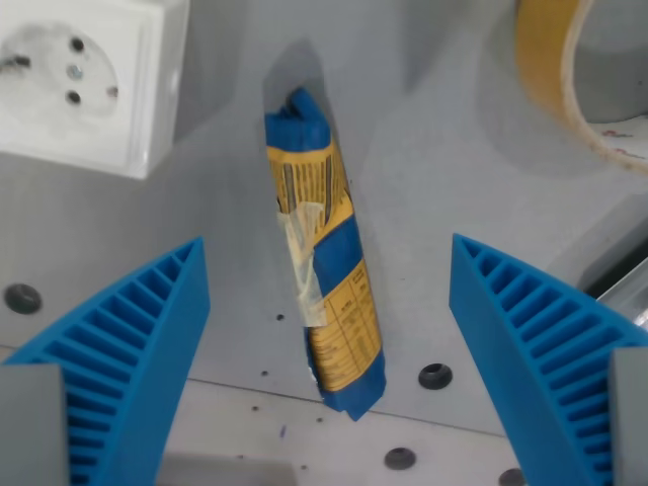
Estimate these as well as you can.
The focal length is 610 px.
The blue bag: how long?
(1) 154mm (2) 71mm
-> 1
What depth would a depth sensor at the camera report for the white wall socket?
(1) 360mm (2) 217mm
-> 2
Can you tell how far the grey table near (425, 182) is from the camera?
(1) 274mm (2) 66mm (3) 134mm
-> 1
